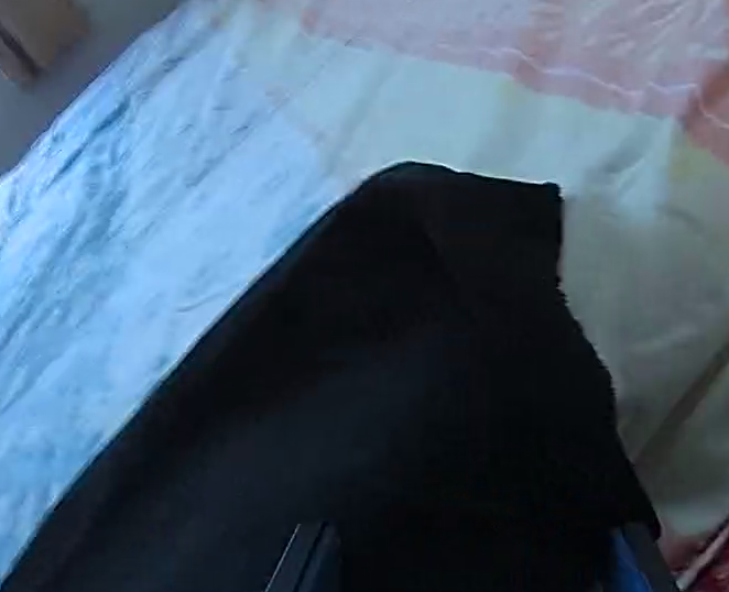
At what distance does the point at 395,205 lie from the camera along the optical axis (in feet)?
0.476

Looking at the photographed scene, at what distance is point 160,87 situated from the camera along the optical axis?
0.818m

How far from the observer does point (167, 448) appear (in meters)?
0.186

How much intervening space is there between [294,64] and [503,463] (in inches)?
19.09

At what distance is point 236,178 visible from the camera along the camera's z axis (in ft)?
1.314

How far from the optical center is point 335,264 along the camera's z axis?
6.14 inches

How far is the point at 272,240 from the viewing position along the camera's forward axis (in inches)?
10.58

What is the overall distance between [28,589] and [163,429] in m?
0.098

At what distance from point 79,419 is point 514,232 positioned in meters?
0.283

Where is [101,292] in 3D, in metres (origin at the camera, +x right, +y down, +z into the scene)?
(-0.194, -0.006, 0.473)

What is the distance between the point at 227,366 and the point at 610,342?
0.098 meters

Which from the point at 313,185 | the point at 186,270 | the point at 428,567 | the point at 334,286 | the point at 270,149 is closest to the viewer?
the point at 428,567

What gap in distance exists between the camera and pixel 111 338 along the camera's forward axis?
1.238 ft

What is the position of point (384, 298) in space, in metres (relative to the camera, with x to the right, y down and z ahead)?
(0.004, 0.001, 0.146)

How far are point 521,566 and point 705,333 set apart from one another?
0.055 meters

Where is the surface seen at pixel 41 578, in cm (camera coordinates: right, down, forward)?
(-12.0, 9.6, 20.9)

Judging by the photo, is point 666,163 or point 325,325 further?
point 325,325

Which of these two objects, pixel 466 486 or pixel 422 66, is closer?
pixel 466 486

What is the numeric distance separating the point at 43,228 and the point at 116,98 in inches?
14.39

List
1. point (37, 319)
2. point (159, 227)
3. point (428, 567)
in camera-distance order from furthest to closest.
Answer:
point (37, 319) > point (159, 227) > point (428, 567)

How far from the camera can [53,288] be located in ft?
1.843

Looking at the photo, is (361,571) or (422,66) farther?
(422,66)

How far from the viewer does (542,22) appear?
24.1 cm
